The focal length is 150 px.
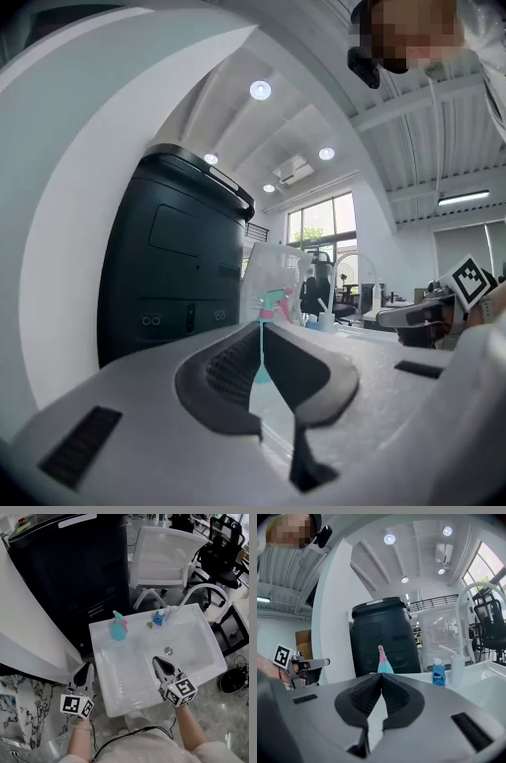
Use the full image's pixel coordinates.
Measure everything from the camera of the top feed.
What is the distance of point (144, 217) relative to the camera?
338mm

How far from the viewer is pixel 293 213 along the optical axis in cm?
642.5

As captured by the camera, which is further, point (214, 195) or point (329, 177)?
point (329, 177)

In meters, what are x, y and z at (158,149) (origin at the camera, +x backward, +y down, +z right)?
(-0.323, -0.283, -0.261)

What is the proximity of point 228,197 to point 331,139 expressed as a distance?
207.00 inches

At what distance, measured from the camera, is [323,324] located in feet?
1.457

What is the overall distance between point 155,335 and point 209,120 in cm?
562.0

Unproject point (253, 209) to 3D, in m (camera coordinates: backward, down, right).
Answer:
(-0.625, -0.185, 0.002)

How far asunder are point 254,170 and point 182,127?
3.136m

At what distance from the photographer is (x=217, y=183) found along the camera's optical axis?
0.472 m

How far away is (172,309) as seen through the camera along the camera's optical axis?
0.375 metres

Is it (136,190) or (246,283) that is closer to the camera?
(136,190)

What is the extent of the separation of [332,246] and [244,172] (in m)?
4.562

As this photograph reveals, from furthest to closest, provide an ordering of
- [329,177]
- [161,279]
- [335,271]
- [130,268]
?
[329,177] > [335,271] > [161,279] > [130,268]

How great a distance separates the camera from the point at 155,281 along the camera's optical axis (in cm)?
35.0

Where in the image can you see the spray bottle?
[269,314]

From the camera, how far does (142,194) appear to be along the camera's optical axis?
1.108ft

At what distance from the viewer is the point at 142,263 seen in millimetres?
329
